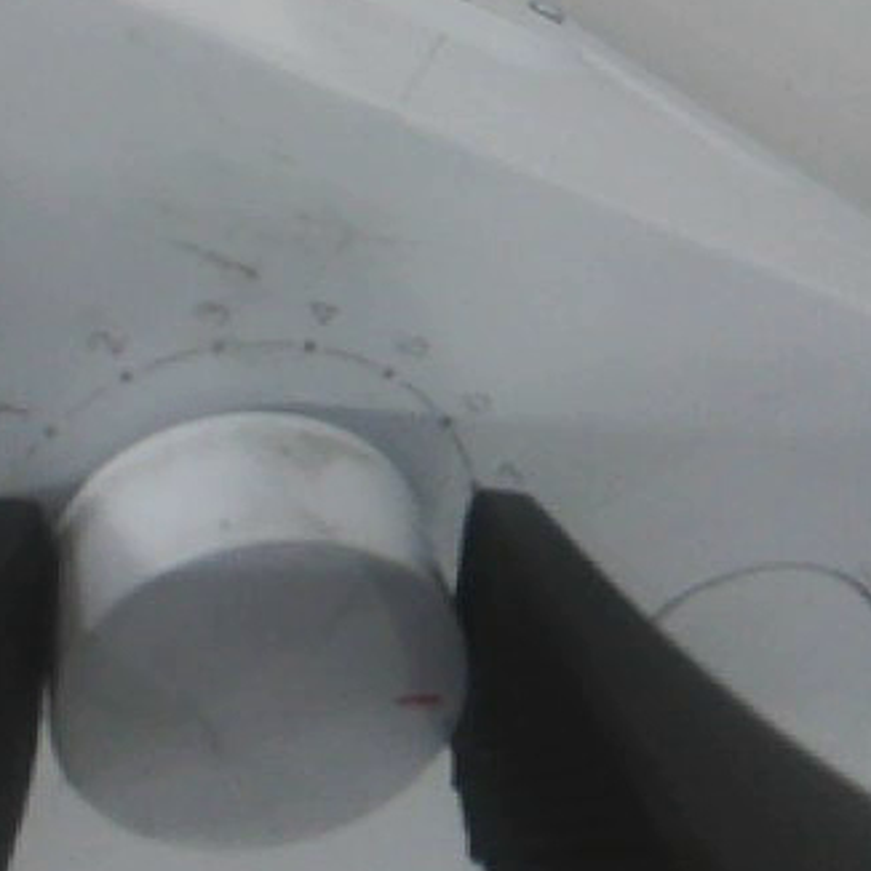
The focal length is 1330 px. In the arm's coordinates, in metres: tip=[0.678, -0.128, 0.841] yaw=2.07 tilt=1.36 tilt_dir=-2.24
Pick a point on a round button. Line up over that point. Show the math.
Round button: at (778, 629)
Where the gripper would land: (243, 600)
Gap right in the picture ~ 0.008 m
Gap up in the picture ~ 0.009 m (measured in the arm's xy plane; from this camera angle, the point appears below the landing spot)
Picture right, in the arm's axes = (cos(yaw), sin(yaw)) = (cos(2.07), sin(2.07)) = (-0.479, 0.878)
Picture up, in the arm's axes = (-sin(yaw), cos(yaw)) = (-0.878, -0.479)
Move = gap right * picture right + gap up * picture up = 0.008 * (-0.479, 0.878) + 0.009 * (-0.878, -0.479) = (-0.012, 0.003) m
Goal = tip + move = (0.678, -0.128) + (-0.012, 0.003) = (0.666, -0.125) m
Length of the move = sqrt((-0.012)**2 + 0.003**2) = 0.012 m
Lined up before the move (within 0.02 m)? 0.012 < 0.02, so yes
